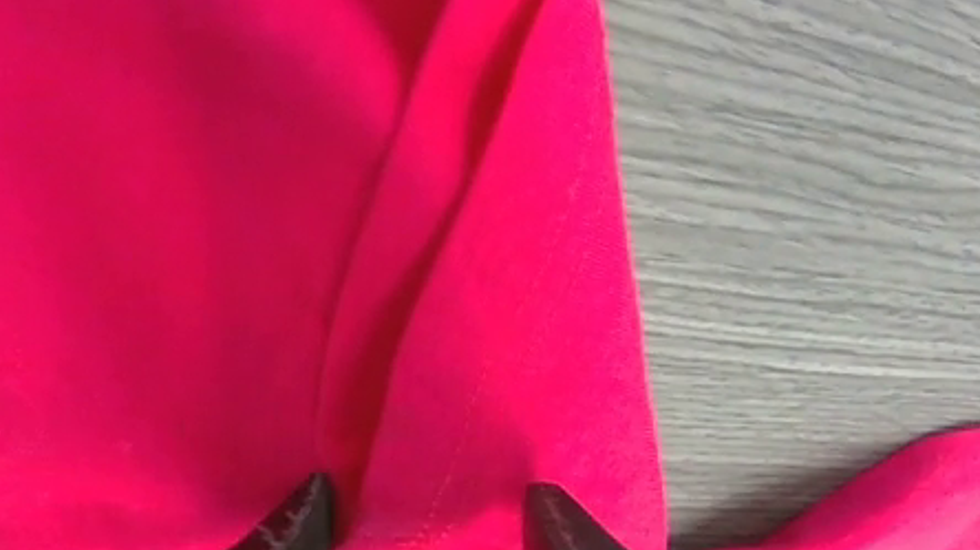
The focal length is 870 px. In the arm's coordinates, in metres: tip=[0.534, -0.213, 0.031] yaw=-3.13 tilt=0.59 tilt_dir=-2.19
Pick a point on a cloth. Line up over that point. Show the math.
Cloth: at (182, 180)
Where the gripper would land: (432, 495)
Error right in the picture ≈ -0.035 m
Error up in the picture ≈ 0.054 m
Picture right, in the arm's axes = (cos(yaw), sin(yaw)) = (cos(-3.13), sin(-3.13)) = (-1.000, -0.012)
Picture up, in the arm's axes = (-sin(yaw), cos(yaw)) = (0.012, -1.000)
Move = error right * picture right + error up * picture up = -0.035 * (-1.000, -0.012) + 0.054 * (0.012, -1.000) = (0.036, -0.054) m
Goal = tip + move = (0.534, -0.213) + (0.036, -0.054) = (0.570, -0.267) m
Length of the move = sqrt(0.036^2 + (-0.054)^2) = 0.065 m
Lined up before moving (within 0.02 m)? 0.065 >= 0.02, so no
